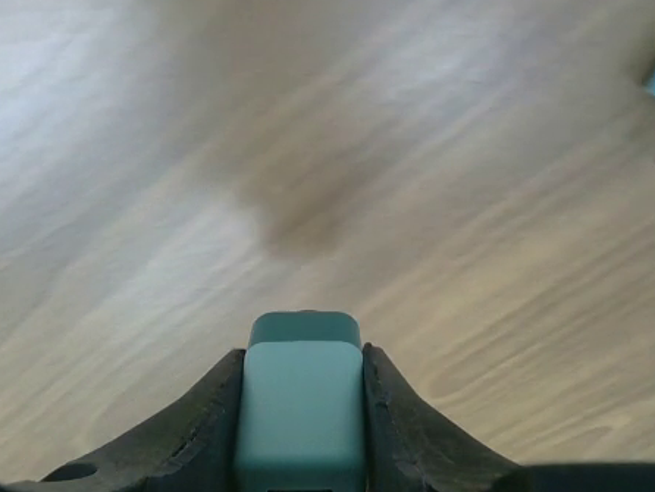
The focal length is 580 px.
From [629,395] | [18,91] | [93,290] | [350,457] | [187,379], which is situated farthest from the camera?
[629,395]

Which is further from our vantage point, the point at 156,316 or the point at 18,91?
the point at 156,316

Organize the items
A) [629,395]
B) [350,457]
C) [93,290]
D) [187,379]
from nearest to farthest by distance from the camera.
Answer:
1. [350,457]
2. [93,290]
3. [187,379]
4. [629,395]

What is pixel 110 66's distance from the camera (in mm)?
156

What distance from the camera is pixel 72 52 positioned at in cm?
15.3

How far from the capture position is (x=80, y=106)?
160mm

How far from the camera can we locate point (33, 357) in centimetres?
19.8

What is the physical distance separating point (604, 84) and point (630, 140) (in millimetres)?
23

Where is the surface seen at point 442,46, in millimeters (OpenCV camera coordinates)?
(32, -55, 165)

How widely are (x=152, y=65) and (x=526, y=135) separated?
11.1cm

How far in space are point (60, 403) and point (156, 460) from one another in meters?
0.152

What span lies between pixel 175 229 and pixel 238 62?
5.5cm

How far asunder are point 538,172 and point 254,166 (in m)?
0.090

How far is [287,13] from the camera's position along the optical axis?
0.156 m

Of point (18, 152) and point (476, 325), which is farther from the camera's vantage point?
point (476, 325)

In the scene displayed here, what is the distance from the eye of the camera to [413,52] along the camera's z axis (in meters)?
0.165

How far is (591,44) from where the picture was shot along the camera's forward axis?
0.170 m

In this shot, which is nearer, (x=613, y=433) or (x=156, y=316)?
(x=156, y=316)

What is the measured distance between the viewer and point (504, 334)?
8.67 inches

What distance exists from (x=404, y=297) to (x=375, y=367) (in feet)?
0.271

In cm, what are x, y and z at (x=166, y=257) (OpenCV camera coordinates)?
(-5.1, 0.4, 18.6)

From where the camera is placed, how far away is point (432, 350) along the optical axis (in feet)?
0.720

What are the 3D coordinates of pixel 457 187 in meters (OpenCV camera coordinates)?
(0.041, -0.018, 0.187)
